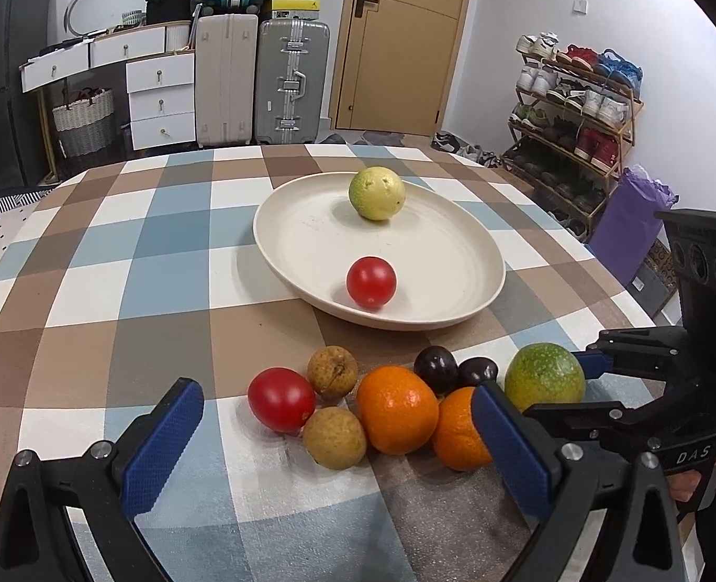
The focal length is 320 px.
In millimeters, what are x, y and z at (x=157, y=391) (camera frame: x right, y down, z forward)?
(-116, 59, 155)

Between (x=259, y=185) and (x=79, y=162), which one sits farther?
(x=79, y=162)

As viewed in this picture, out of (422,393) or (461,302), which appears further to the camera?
(461,302)

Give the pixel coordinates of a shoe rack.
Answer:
(575,117)

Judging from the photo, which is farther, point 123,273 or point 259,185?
point 259,185

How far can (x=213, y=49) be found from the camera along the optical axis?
1.34 metres

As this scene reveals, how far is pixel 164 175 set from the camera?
348mm

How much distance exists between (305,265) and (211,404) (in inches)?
5.20

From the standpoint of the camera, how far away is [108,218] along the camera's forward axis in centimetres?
26.6

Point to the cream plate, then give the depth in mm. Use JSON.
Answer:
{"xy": [450, 253], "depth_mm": 299}

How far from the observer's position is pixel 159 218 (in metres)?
0.28

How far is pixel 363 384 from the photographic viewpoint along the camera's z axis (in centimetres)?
15.5

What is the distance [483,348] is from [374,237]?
0.469 ft

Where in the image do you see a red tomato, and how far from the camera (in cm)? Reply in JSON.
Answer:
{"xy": [281, 400], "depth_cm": 14.4}

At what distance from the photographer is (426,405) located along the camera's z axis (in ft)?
0.47

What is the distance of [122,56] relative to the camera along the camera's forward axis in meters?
1.13

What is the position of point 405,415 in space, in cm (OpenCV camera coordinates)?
(2.2, 5.6, 13.8)

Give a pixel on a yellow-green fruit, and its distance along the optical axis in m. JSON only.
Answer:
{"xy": [377, 193], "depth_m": 0.286}

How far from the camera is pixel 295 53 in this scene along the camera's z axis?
5.002 ft

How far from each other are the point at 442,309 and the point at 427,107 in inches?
133.02

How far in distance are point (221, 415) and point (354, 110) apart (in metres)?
3.15
